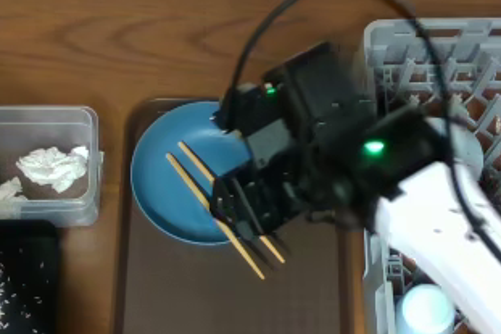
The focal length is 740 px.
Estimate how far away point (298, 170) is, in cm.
64.5
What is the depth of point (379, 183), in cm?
51.1
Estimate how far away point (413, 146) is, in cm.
52.2
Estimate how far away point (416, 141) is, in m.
0.524
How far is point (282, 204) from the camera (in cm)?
67.1
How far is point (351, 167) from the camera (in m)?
0.520
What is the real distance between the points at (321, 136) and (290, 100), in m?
0.043
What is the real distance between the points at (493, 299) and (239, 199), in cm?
28.1
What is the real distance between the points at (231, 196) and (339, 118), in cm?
14.6
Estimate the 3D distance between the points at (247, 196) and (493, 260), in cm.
25.2
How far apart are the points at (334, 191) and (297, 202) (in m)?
0.117
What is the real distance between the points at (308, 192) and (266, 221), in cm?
5.9
